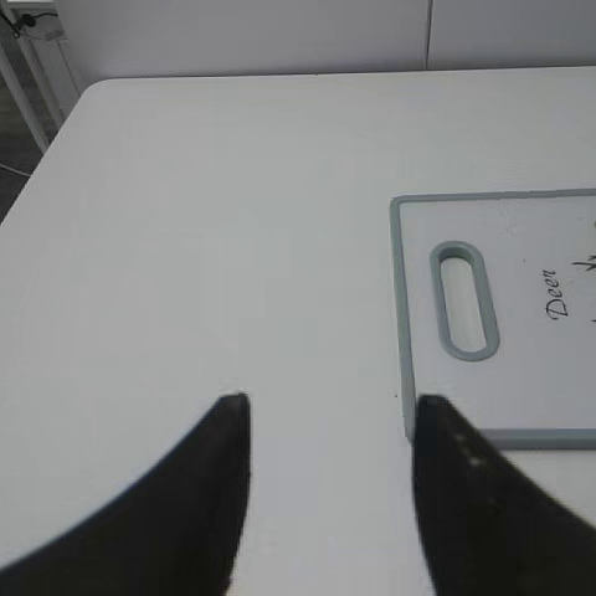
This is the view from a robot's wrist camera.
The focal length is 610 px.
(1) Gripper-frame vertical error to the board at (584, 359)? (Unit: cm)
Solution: 11.9 cm down
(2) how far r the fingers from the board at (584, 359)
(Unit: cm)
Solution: approx. 33.2 cm
